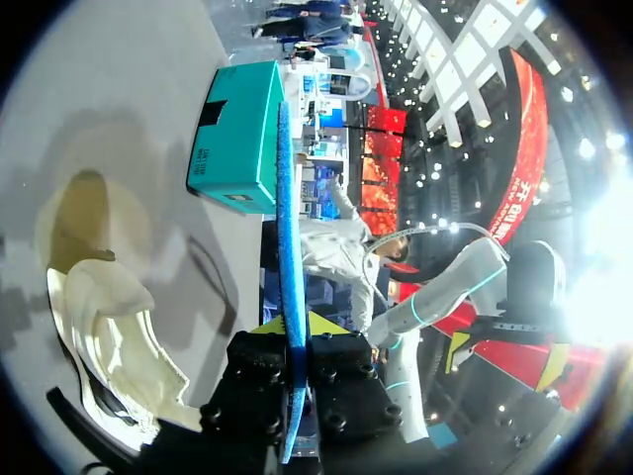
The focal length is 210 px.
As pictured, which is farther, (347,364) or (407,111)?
(407,111)

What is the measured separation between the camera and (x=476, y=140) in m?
3.01

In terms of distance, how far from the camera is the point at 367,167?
6.08 meters

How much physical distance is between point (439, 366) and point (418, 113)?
22.615 ft

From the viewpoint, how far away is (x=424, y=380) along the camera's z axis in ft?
12.92

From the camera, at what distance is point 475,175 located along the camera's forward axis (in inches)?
127.16

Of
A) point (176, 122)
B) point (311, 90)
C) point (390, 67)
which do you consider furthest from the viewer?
point (390, 67)

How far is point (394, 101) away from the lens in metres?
5.58

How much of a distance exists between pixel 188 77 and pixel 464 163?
5.10 meters

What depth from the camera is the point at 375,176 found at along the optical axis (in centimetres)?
605.8

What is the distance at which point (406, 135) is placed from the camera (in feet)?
18.47

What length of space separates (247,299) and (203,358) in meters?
0.37

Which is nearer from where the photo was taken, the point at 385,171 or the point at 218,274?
the point at 218,274

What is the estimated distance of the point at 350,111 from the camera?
5.83 metres

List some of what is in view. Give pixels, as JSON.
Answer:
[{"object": "insole", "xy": [285, 228]}, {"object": "white shoe", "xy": [110, 328]}]

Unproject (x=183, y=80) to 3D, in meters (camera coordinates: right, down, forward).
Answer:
(-0.218, -0.270, 0.234)

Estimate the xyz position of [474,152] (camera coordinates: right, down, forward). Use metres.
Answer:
(3.488, -1.787, 3.153)

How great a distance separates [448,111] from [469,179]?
5.323 ft
